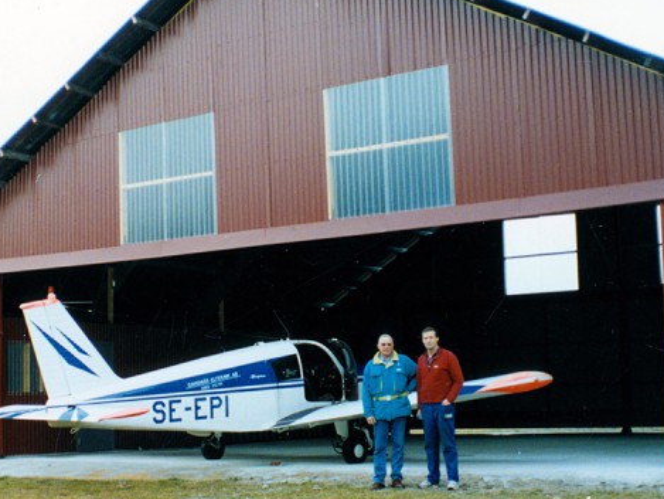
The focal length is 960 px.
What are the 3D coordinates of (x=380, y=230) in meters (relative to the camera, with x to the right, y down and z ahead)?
(0.68, -0.27, 13.82)

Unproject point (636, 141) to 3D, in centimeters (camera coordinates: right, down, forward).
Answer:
(382, -136, 1257)

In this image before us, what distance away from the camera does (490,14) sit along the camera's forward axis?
539 inches

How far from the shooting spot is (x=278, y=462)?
50.1 feet

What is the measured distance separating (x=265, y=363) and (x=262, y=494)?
4697mm

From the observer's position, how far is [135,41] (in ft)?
53.8

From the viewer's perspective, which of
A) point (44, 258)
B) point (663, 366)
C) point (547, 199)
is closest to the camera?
point (547, 199)

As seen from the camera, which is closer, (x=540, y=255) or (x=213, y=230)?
(x=213, y=230)

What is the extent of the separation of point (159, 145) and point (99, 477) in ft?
18.5

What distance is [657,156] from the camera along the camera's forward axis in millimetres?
12454

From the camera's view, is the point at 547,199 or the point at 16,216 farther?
the point at 16,216

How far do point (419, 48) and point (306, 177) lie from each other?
2.47 meters

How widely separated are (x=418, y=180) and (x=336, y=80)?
6.96ft

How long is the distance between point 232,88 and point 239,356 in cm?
434

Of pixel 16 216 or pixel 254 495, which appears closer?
pixel 254 495

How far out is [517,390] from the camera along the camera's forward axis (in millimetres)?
13695

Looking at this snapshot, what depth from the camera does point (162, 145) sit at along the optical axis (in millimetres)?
16014

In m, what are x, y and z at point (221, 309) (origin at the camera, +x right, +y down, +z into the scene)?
(-2.79, 1.52, 24.06)

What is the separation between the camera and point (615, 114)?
41.7ft

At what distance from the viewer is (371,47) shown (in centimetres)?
1447

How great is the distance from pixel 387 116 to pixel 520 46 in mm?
2066

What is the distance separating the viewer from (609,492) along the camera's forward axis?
10.2 metres

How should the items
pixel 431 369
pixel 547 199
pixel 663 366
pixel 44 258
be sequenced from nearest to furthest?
pixel 431 369, pixel 547 199, pixel 44 258, pixel 663 366
